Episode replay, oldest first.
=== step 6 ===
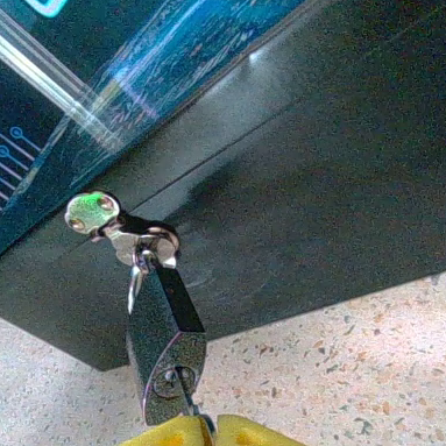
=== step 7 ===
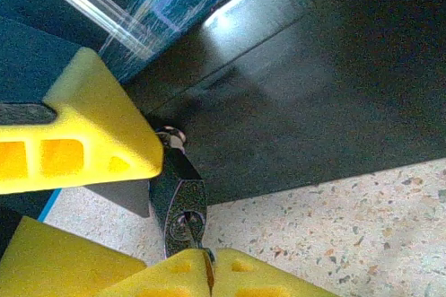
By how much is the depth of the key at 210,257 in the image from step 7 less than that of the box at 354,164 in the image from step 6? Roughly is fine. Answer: 1 inch
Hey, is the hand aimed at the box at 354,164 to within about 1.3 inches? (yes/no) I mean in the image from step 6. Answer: no
